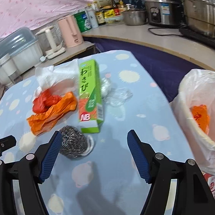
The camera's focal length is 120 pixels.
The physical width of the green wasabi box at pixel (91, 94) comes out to 2 inches.
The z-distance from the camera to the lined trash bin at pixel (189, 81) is 9 inches.
